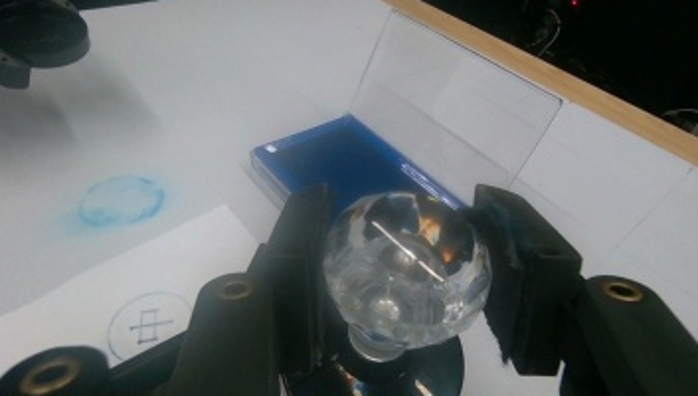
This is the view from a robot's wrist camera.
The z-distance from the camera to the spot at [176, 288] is 23 cm.
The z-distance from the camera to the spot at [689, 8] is 141 cm.
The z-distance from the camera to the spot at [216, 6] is 50 cm.
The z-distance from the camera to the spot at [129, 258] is 24 cm.
